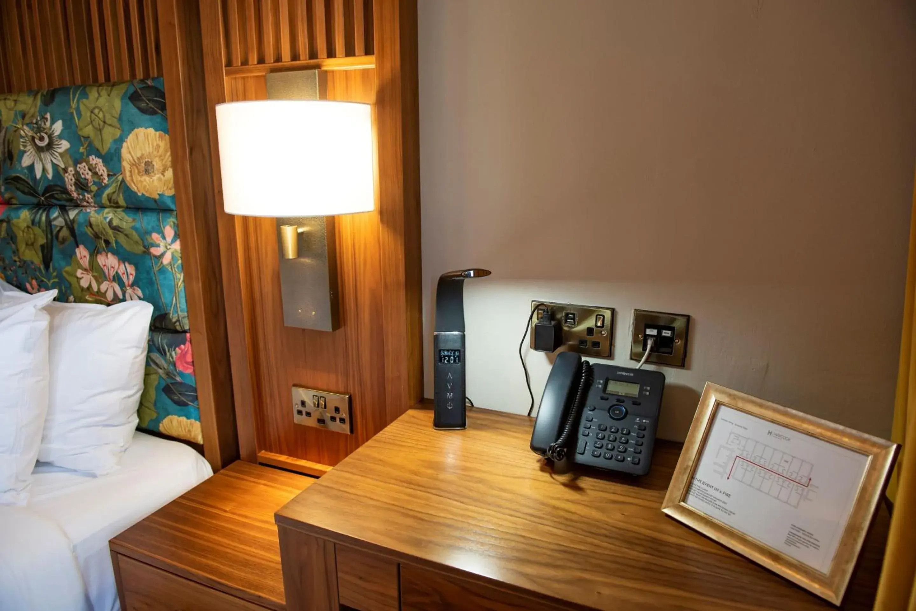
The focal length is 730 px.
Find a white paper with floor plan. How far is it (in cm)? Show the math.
Position in the image: (777, 485)
Edge pixels: (704, 449), (846, 520)
Span in the image = sqrt((846 - 704)^2 + (520 - 449)^2) = 159 px
Actual span: about 22.6 cm
Depth = focal length * actual span / span in the image = 730 * 22.6 / 159 = 103.8 cm
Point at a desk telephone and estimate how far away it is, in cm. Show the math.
Position in the image: (599, 415)
Edge pixels: (539, 408), (657, 422)
Span in the image = sqrt((657 - 539)^2 + (422 - 408)^2) = 119 px
Actual span: about 20.0 cm
Depth = focal length * actual span / span in the image = 730 * 20.0 / 119 = 122.7 cm
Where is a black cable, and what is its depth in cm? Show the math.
Position in the image: (523, 358)
Edge pixels: (529, 417), (534, 306)
Span in the image = sqrt((534 - 529)^2 + (417 - 306)^2) = 111 px
Actual span: about 21.6 cm
Depth = focal length * actual span / span in the image = 730 * 21.6 / 111 = 142.1 cm
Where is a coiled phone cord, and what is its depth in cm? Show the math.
Position in the image: (573, 414)
Edge pixels: (554, 460), (591, 364)
Span in the image = sqrt((591 - 554)^2 + (460 - 364)^2) = 103 px
Actual span: about 17.5 cm
Depth = focal length * actual span / span in the image = 730 * 17.5 / 103 = 124.0 cm
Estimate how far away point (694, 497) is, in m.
1.108
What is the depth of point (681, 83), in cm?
121.3
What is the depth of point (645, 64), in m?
1.230
